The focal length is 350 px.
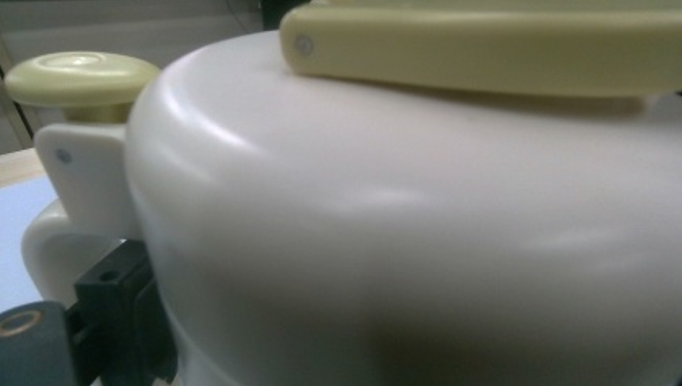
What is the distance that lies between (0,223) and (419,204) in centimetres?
23.8

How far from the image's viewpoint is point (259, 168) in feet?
0.151

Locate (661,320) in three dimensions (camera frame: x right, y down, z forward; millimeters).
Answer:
(35, 14, 38)

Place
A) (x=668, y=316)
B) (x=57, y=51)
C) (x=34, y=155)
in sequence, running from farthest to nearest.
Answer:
(x=57, y=51) → (x=34, y=155) → (x=668, y=316)

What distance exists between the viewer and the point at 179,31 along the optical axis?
1244 millimetres

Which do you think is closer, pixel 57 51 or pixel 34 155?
pixel 34 155

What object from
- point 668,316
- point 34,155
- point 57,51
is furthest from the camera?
point 57,51

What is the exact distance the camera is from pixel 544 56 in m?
0.049

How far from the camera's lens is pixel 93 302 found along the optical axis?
6.1cm

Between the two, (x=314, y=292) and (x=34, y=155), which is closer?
(x=314, y=292)

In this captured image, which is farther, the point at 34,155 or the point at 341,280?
the point at 34,155

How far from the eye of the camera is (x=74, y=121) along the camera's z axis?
6.7 cm

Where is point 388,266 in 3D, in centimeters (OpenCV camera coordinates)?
(0.5, 0.8, 4.0)

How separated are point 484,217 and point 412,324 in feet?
0.049

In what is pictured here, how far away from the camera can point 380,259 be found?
0.041m

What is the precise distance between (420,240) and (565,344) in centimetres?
2.0

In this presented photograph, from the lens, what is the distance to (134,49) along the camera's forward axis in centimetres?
118.2

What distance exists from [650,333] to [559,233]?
0.047 feet

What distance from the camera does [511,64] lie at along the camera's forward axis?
5.1 cm

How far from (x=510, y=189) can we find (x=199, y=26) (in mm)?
1470

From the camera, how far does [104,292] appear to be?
6.1 cm

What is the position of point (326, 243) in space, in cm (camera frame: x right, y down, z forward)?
(-0.2, 0.6, 4.2)

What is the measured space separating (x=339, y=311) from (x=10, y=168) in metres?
0.344
